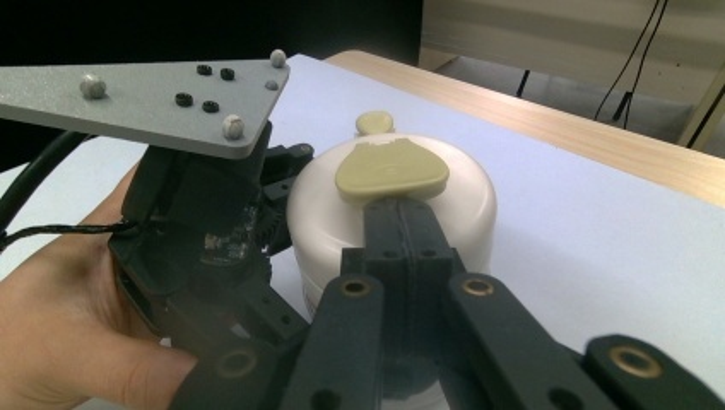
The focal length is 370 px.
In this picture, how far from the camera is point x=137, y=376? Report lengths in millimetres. 111
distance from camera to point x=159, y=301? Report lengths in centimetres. 11.3
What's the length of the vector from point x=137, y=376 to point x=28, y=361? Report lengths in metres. 0.039
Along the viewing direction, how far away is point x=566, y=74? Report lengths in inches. 52.2
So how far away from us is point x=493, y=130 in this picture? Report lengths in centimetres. 36.3
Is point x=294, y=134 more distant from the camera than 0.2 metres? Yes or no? Yes.
